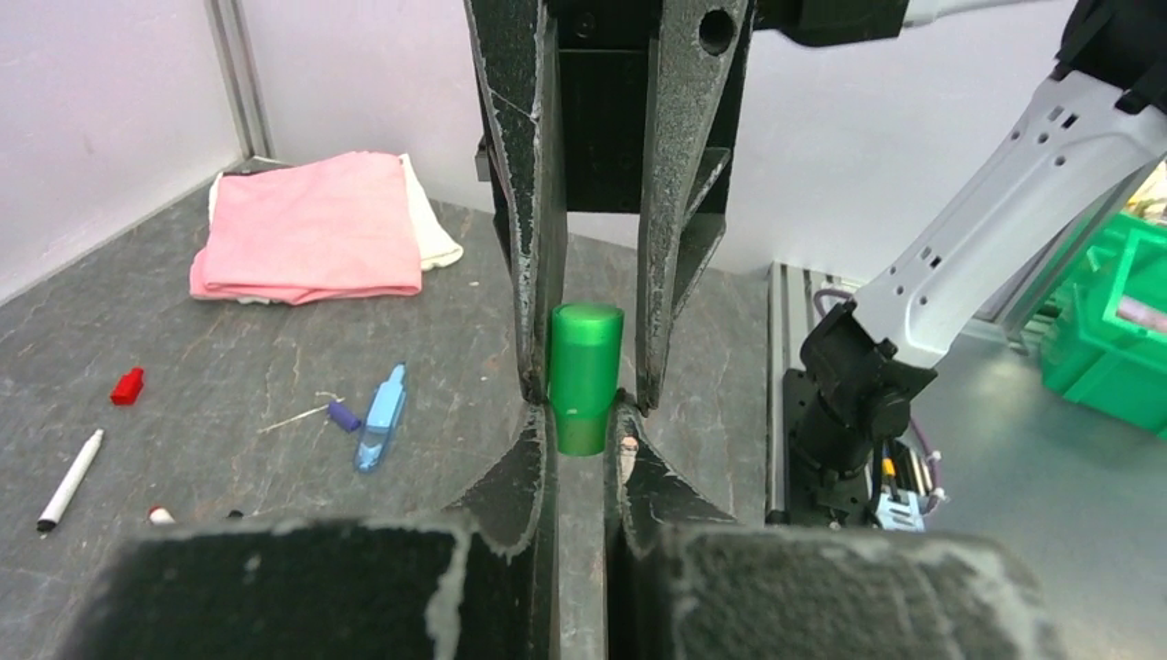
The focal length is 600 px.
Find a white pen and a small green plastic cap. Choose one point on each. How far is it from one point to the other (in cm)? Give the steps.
White pen: at (79, 468), depth: about 42.2 cm
Small green plastic cap: at (585, 323), depth: about 12.5 cm
Offset across the image: about 38.0 cm
Depth offset = 42.2 - 12.5 = 29.7 cm
Distance = sqrt(offset across the image^2 + depth offset^2) = sqrt(38.0^2 + 29.7^2) = 48.2 cm
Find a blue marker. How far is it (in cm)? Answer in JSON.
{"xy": [387, 406], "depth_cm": 49.7}
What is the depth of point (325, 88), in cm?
76.2
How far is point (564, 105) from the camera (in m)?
0.168
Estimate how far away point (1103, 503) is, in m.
0.540
